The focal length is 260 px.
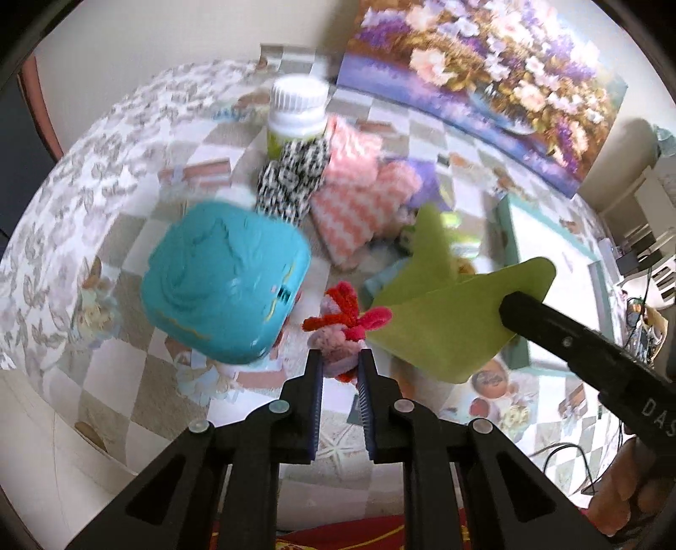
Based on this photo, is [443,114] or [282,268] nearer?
[282,268]

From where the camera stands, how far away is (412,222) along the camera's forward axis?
0.237m

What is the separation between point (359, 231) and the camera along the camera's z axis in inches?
8.58

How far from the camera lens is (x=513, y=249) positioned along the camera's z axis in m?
0.252

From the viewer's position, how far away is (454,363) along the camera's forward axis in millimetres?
151

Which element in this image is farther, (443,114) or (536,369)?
(443,114)

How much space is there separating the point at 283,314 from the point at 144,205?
0.762 feet

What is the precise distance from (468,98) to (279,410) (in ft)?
1.735

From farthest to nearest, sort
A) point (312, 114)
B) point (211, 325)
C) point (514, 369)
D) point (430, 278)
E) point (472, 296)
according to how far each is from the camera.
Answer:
point (514, 369) → point (312, 114) → point (430, 278) → point (472, 296) → point (211, 325)

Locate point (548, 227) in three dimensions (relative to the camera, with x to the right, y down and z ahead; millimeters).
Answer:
(334, -100, 299)

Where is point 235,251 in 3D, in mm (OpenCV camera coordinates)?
(-49, -19, 119)

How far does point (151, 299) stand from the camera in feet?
0.345

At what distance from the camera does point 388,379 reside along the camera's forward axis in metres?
0.097

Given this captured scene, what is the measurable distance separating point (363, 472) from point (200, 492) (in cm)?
15.9

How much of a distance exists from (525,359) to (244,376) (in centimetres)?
25.4

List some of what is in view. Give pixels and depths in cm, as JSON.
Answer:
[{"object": "bench", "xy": [140, 372], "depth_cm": 16.0}, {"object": "green sheet", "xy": [444, 322], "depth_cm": 14.6}, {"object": "pink-and-red yarn toy", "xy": [344, 326], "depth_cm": 12.8}]

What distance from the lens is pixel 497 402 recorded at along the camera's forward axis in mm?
204

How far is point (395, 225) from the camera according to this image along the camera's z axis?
229 millimetres
